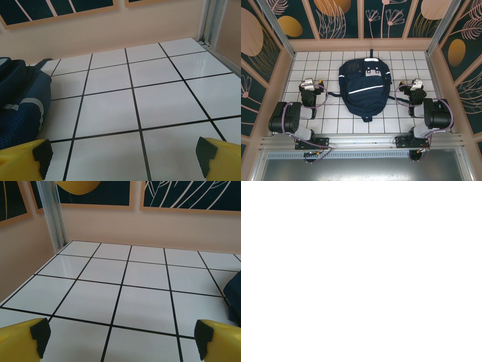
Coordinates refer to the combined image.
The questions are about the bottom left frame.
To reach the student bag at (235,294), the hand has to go right.
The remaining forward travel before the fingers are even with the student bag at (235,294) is 127mm.
